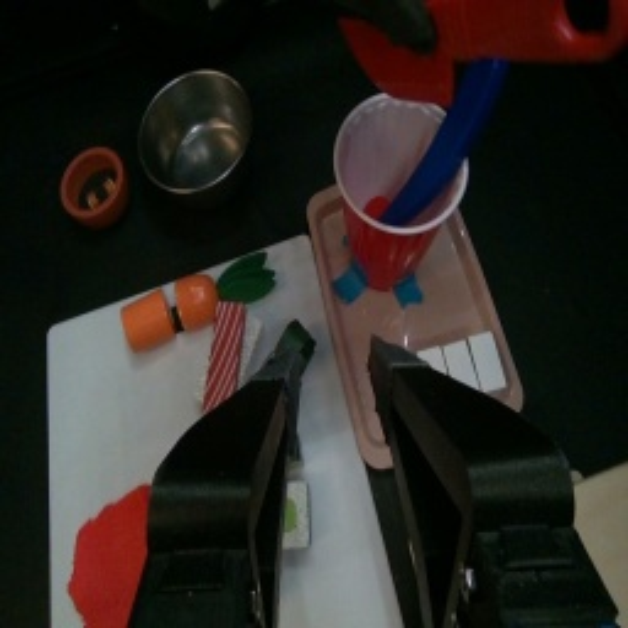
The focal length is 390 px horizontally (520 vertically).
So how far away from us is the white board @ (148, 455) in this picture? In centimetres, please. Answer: Depth: 32.7 centimetres.
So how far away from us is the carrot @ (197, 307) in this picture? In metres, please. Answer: I'd say 0.338 metres.
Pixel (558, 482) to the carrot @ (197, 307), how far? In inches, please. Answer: About 12.1 inches, straight-line.
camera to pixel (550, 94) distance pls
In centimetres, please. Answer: I'd estimate 43.1 centimetres.
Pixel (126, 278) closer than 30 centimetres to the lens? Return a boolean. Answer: False
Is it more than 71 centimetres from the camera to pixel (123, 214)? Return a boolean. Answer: False
